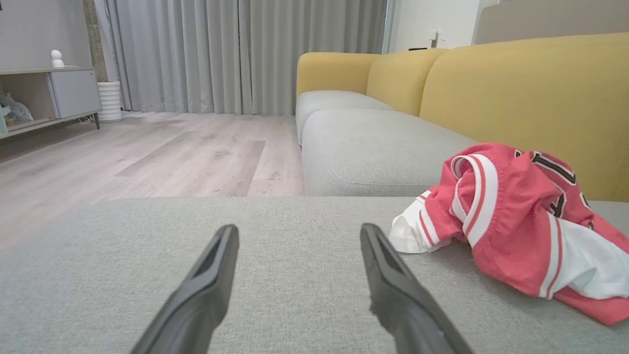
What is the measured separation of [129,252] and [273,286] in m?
0.164

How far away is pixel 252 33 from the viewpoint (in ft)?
11.384

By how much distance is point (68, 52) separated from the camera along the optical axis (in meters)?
2.650

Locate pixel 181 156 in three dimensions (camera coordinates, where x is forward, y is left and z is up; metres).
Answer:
(1.941, 0.840, 0.128)

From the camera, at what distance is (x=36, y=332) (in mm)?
205

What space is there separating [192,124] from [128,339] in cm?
301.0

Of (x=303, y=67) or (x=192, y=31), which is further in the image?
(x=192, y=31)

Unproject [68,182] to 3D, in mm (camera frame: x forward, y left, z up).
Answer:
(1455, 1215, -21)

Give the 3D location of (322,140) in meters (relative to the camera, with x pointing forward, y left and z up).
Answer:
(1.046, -0.024, 0.119)

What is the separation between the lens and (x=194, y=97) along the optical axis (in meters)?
3.600

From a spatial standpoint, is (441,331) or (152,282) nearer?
(441,331)

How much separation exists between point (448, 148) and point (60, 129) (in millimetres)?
3048

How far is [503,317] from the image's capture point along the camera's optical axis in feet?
0.793

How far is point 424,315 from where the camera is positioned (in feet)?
0.224

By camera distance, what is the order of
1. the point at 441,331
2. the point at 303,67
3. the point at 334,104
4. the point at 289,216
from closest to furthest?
the point at 441,331, the point at 289,216, the point at 334,104, the point at 303,67

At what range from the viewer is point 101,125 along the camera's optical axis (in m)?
2.720

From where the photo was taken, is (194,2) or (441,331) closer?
(441,331)

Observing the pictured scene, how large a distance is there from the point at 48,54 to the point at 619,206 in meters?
3.429

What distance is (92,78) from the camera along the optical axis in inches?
97.86

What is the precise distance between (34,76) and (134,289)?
8.570 feet

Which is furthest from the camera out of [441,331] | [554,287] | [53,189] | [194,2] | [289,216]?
[194,2]

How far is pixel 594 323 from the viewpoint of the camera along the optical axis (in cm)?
24.1

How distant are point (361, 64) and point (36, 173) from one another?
7.992 feet
